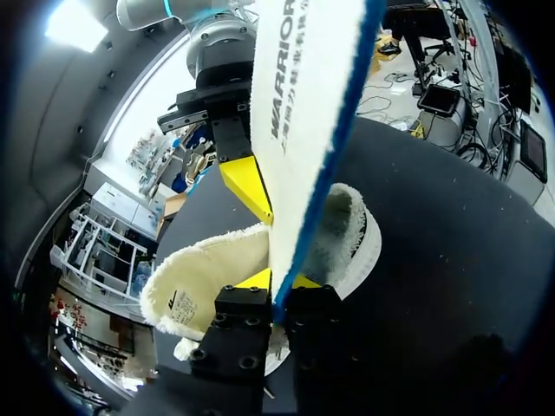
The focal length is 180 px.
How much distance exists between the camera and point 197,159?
112.9cm

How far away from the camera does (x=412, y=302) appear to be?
0.097m

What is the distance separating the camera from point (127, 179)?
11.098 feet

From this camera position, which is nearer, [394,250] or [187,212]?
[394,250]

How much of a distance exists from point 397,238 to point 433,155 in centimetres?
9.9

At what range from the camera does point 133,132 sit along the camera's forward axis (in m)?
3.156

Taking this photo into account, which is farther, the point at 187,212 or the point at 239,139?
the point at 187,212

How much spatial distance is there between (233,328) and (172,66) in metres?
5.001

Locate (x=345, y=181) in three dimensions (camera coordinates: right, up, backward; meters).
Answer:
(0.075, 0.025, -0.198)

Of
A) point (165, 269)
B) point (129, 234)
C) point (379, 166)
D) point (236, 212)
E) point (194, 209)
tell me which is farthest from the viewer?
point (129, 234)

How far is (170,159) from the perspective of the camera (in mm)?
3594

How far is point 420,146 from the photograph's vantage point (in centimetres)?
15.0

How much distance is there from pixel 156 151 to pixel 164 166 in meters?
0.601

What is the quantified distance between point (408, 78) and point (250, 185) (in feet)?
6.818

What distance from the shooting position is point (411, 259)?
0.114 metres

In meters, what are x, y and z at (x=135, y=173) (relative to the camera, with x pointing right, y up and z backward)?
(-3.660, 0.756, -3.581)

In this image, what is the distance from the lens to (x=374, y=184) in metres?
0.172

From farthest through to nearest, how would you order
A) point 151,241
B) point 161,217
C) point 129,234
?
point 151,241 > point 129,234 > point 161,217

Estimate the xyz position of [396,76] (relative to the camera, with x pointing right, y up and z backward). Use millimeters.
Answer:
(1223, 1322, -1267)

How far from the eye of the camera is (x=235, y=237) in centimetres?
13.4

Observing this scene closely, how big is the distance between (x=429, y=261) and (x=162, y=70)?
505.9cm

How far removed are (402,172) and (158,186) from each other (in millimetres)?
3790

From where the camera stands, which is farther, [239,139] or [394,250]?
[394,250]
